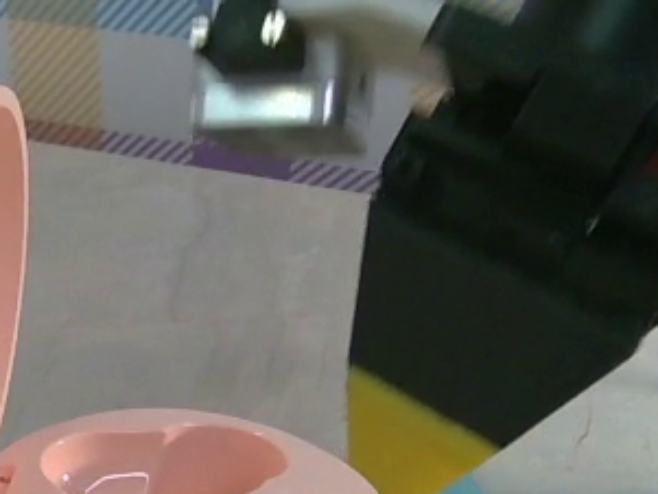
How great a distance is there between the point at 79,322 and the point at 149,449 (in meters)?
0.40

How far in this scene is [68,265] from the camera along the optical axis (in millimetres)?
522

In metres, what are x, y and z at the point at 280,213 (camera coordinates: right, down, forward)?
(-0.035, -0.023, 0.613)

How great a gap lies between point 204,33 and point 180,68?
20.96 inches

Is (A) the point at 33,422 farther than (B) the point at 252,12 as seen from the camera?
Yes

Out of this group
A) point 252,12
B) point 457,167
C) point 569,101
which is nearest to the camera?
point 569,101

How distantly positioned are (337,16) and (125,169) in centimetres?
47.8

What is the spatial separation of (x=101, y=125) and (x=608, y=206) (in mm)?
658

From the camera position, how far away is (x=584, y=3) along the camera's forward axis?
0.19m

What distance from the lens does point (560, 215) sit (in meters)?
0.18

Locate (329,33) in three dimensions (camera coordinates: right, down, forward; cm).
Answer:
(-0.1, -5.0, 21.2)

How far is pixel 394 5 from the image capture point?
19.8 centimetres

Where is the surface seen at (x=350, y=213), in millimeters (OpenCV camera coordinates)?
(14, -23, 622)

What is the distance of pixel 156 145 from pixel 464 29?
24.48 inches

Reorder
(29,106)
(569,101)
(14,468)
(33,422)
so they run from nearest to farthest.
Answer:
(14,468)
(569,101)
(33,422)
(29,106)

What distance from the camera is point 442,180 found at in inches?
7.44

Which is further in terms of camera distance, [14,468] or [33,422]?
[33,422]

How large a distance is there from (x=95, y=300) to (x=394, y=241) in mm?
340

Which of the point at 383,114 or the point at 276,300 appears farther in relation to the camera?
the point at 383,114

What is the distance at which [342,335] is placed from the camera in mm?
481

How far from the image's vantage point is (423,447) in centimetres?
18.3

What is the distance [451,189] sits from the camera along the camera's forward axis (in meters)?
0.19

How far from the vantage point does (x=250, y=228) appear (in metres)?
0.59
